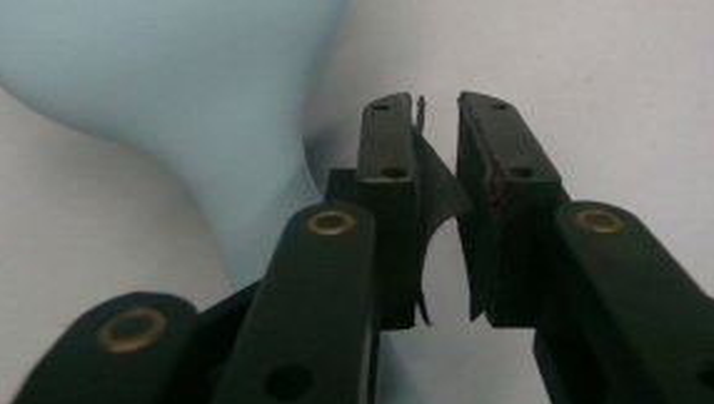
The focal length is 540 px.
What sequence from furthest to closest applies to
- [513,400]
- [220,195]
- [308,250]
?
1. [513,400]
2. [220,195]
3. [308,250]

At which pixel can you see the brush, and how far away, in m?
(128, 13), 0.088 m

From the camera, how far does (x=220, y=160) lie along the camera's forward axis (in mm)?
94

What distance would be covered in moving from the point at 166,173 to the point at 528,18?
0.094m

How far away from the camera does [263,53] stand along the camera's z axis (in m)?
0.094

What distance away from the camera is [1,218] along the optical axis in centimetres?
12.5

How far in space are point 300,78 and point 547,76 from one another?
0.065 metres

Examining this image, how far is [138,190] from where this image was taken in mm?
126

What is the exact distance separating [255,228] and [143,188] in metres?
0.045

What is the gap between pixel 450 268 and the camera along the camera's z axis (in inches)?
4.82

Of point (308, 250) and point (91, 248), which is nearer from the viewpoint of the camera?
point (308, 250)

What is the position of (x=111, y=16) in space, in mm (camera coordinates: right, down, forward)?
(-39, -30, 88)

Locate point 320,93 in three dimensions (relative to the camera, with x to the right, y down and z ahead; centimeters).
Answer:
(-0.8, -2.6, 12.8)

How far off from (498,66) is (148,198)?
0.087m

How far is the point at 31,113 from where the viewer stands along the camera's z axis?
0.419 feet

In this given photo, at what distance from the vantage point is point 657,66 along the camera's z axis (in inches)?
5.09

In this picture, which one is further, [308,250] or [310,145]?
[310,145]

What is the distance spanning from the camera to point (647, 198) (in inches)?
4.96
